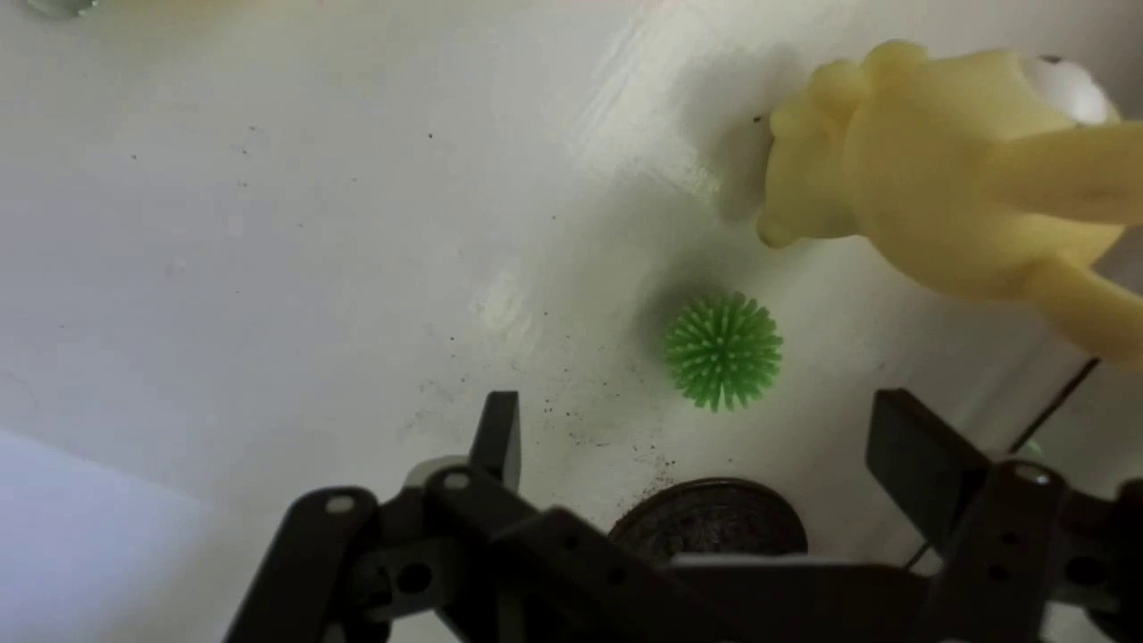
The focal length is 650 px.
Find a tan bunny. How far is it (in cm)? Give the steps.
Location: (963, 169)
Opposite edges: (939, 293), (1019, 56)
Apparent size = √((1019 - 939)² + (293 - 56)²) = 250 px
True size ≈ 5.2 cm
Distance = focal length · true size / apparent size = 650 · 5.2 / 250 = 13.5 cm
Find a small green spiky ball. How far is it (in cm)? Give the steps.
Location: (723, 351)
Opposite edges: (665, 358), (782, 344)
Apparent size = √((782 - 665)² + (358 - 344)²) = 118 px
True size ≈ 3.8 cm
Distance = focal length · true size / apparent size = 650 · 3.8 / 118 = 20.9 cm
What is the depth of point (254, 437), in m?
0.22
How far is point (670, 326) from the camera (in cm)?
22.8
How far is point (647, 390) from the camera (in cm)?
24.4
